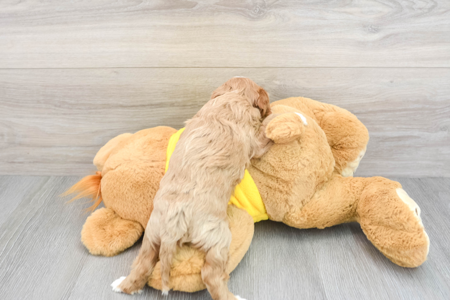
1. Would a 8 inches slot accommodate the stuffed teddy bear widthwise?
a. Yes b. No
b
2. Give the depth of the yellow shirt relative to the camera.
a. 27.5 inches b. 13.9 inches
a
